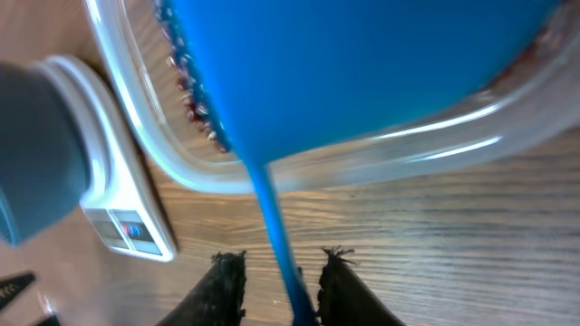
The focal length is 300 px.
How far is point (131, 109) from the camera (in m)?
0.126
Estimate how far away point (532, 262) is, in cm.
12.6
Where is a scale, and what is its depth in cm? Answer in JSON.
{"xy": [121, 206], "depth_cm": 29.5}
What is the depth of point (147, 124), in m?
0.127
